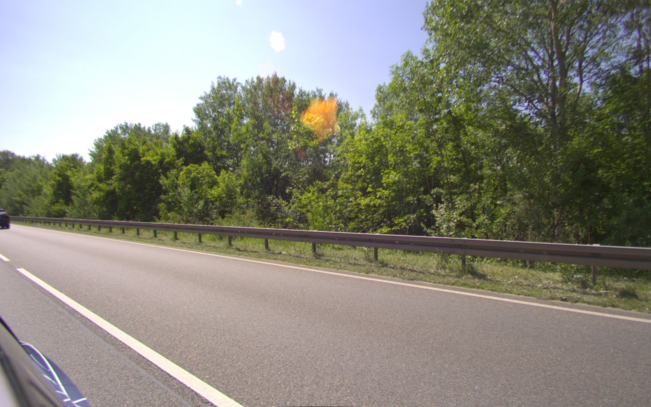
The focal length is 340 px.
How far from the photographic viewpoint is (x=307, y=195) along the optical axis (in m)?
20.9

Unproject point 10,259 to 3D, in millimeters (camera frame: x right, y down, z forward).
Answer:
(-9233, 1663, 10080)

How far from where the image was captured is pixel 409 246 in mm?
6950

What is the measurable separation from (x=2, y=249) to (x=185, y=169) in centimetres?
1357

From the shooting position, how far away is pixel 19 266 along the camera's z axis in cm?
874

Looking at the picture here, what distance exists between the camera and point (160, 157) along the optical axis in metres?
26.3

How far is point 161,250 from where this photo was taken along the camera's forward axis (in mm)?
11608

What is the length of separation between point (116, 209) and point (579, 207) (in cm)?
2948

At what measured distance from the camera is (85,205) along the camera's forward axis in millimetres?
31737

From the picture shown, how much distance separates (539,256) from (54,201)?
47.9 m

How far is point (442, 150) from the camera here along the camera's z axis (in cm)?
1658

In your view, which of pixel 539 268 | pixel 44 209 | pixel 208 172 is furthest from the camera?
pixel 44 209

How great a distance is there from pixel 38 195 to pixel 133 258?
163ft

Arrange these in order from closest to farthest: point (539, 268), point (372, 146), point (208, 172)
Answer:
1. point (539, 268)
2. point (372, 146)
3. point (208, 172)

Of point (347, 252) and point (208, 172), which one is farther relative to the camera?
point (208, 172)

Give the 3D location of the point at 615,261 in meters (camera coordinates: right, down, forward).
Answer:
(4.25, 0.82, 4.88)

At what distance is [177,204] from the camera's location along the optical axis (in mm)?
24562

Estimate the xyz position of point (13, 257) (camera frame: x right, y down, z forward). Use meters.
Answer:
(-9.72, 1.69, 10.72)

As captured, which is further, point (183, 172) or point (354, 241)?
point (183, 172)

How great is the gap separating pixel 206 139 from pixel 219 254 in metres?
23.9

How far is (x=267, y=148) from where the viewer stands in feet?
84.5

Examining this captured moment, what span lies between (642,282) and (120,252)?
1331cm

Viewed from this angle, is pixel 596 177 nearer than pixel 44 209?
Yes
